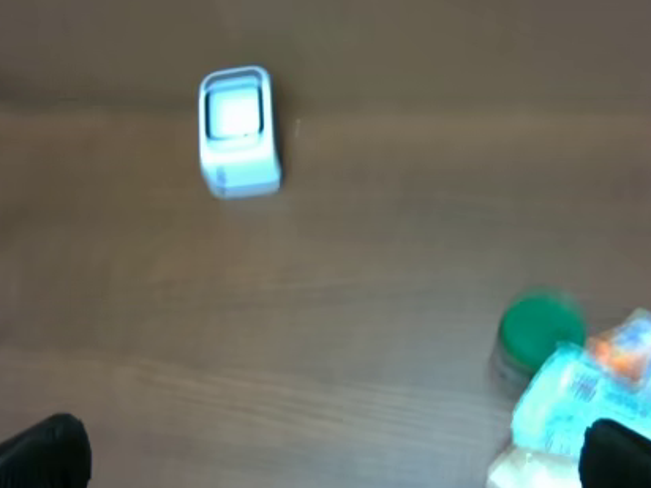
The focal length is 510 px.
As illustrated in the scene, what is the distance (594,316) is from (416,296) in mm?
173

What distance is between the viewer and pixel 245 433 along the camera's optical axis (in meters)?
0.494

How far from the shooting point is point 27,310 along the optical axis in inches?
24.43

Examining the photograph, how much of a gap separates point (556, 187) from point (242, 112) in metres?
0.373

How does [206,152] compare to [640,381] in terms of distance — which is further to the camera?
[206,152]

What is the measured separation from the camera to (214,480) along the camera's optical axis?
0.477 m

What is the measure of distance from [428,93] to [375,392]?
0.386 metres

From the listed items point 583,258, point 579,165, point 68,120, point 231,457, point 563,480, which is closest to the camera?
point 563,480

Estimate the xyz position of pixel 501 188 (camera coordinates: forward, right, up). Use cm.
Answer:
(58.3, 20.2, 6.3)

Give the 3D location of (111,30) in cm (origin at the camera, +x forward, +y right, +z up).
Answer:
(67.7, -27.9, 27.8)

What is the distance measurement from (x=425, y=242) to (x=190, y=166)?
0.335 meters

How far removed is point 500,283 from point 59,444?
0.492m

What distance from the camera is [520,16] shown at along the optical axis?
1.786ft

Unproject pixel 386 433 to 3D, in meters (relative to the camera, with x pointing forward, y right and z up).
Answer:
(0.469, 0.056, -0.175)

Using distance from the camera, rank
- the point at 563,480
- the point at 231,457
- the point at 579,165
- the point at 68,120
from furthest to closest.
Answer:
the point at 68,120, the point at 579,165, the point at 231,457, the point at 563,480

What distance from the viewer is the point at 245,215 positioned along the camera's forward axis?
63.3 cm

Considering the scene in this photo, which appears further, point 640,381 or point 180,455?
point 180,455

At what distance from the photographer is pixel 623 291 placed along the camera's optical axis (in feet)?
1.620

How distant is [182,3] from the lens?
618mm

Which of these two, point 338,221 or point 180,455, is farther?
point 338,221

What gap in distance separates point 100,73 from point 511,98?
1.882ft

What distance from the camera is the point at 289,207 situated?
2.053 ft

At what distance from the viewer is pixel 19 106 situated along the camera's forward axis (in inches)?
32.96
